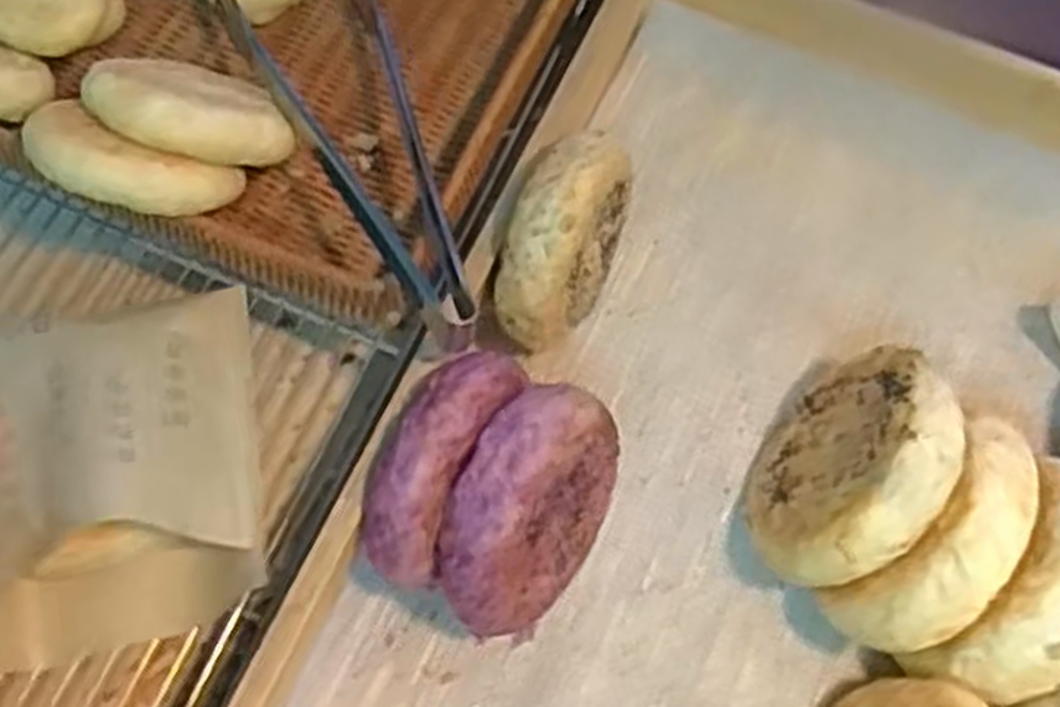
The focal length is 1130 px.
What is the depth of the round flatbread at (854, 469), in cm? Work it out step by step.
Edge pixels: (758, 554), (952, 387)
Actual span ≈ 12.3 cm
Apparent span = √((952 - 758)² + (554 - 387)²) = 256 px
Distance = focal length · actual span / apparent span = 1130 · 12.3 / 256 = 54.3 cm
